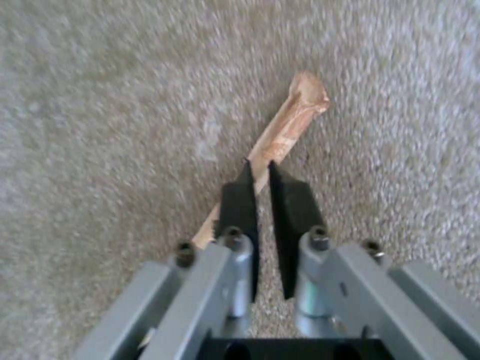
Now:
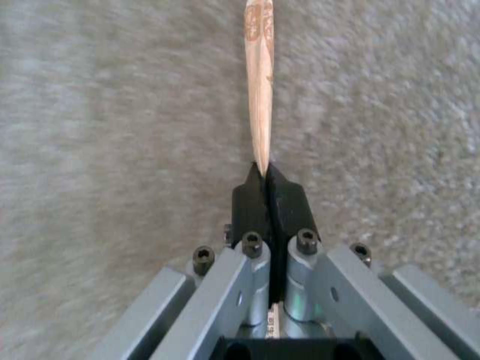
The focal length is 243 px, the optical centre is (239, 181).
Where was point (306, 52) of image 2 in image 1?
[208, 80]
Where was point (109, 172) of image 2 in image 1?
[43, 194]
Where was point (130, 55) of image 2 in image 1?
[58, 88]
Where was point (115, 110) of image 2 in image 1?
[47, 138]
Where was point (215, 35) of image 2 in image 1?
[133, 68]
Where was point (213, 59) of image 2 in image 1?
[132, 89]
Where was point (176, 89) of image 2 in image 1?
[101, 116]
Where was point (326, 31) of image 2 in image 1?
[223, 63]
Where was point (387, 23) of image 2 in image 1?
[268, 55]
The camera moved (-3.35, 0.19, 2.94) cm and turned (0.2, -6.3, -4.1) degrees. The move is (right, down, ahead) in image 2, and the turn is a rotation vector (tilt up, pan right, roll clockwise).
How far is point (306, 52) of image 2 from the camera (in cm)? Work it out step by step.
Same point in image 1: (208, 80)
Lens distortion: small, but non-square pixels can throw off triangulation
Estimated depth ≈ 12.2 cm
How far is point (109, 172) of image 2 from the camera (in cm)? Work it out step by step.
Same point in image 1: (43, 194)
Lens distortion: small
With the camera's turn undone = (43, 194) rotated by (-0.2, 6.3, 4.1) degrees = (83, 182)
Disparity in x = 83 − 109 = -26 px
Pixels from centre = 83 − 239 = -156 px
Depth = (focal length × move right − pixels from centre × move ahead) / disparity = (243 × (-3.35) − (-156) × 2.94) / (-26) = (-814.05 − (-458.64)) / (-26) = -355.41 / (-26) = 13.7 cm
